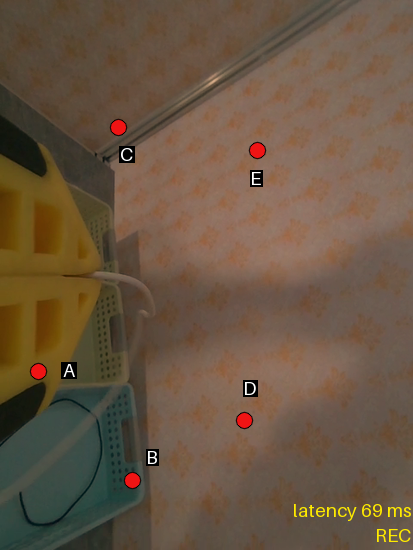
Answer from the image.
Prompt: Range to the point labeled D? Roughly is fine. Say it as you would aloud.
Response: Twenty-three inches.

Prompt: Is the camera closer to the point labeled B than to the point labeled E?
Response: Yes.

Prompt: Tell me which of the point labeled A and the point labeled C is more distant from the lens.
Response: The point labeled C.

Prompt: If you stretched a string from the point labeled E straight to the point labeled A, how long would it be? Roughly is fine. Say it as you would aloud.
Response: Thirty inches.

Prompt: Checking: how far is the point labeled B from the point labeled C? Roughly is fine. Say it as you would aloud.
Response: Thirty-five inches.

